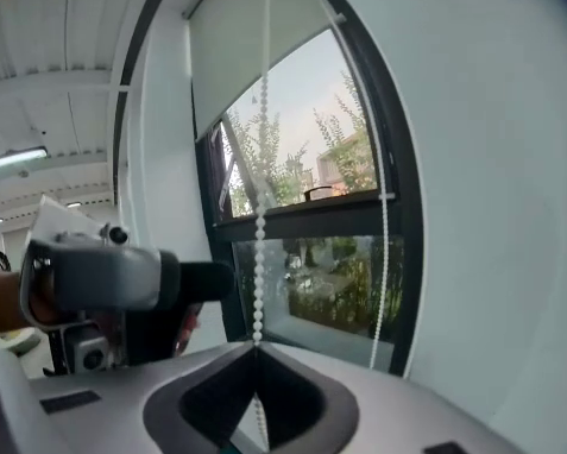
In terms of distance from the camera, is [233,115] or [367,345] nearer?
[367,345]

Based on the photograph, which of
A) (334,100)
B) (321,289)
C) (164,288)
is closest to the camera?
(164,288)

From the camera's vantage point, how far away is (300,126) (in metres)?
0.63

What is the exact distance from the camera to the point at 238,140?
822 millimetres

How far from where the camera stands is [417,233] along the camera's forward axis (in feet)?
0.91

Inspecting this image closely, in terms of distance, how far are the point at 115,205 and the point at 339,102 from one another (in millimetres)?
5821

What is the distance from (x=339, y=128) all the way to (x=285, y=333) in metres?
0.91

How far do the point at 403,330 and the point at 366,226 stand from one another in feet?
0.76

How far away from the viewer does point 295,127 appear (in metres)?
0.65

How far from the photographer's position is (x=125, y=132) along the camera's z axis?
1807mm

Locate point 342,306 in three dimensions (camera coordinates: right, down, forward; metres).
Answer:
(0.232, 0.293, 0.629)

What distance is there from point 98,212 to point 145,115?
17.462 feet

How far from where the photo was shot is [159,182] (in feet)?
2.08

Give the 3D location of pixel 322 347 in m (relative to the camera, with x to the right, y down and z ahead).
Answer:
(0.187, 0.523, 0.680)

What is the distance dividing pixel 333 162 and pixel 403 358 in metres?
0.58

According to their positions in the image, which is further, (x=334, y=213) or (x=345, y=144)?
(x=345, y=144)

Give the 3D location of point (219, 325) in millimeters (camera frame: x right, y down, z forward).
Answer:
(-307, 473, 748)

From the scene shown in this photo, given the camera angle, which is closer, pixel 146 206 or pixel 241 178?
pixel 146 206

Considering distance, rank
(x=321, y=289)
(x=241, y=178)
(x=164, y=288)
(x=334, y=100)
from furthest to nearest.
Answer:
(x=241, y=178) → (x=321, y=289) → (x=334, y=100) → (x=164, y=288)

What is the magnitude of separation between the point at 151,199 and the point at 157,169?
0.13m

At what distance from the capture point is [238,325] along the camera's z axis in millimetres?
816

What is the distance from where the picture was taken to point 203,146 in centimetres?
75.8

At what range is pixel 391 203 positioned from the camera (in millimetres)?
349
